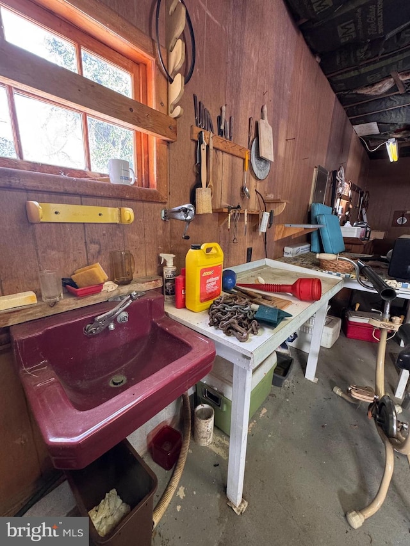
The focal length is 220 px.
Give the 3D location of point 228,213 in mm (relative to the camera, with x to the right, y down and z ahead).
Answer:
(144, -367, 1352)

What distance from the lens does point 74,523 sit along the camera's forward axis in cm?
68

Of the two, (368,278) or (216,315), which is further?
(368,278)

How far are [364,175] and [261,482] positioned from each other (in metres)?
6.66

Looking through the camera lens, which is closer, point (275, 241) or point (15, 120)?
point (15, 120)

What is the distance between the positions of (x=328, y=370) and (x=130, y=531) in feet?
5.86

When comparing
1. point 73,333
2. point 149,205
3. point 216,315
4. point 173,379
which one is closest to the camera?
point 173,379

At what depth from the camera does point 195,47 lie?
1.12 metres

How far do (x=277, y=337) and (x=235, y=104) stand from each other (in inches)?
58.0

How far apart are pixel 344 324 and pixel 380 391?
136 centimetres

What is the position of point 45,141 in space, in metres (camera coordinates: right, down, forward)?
(-0.58, -0.47, 0.79)

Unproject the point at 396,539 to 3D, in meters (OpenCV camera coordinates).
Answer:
(0.80, 1.11, 0.91)

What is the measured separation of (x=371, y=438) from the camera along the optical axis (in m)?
1.35

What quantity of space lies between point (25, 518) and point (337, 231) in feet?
10.5

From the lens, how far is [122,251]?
97 centimetres

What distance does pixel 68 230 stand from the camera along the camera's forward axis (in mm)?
825

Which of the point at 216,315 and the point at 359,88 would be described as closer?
the point at 216,315

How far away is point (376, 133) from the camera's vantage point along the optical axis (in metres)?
4.17

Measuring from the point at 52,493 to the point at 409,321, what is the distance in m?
2.42

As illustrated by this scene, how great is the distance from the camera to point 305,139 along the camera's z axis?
2396 mm

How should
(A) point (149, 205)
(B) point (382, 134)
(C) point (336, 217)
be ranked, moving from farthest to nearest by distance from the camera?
(B) point (382, 134) > (C) point (336, 217) > (A) point (149, 205)

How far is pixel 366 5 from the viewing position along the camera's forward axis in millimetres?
1759

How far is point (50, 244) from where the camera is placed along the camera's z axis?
792mm
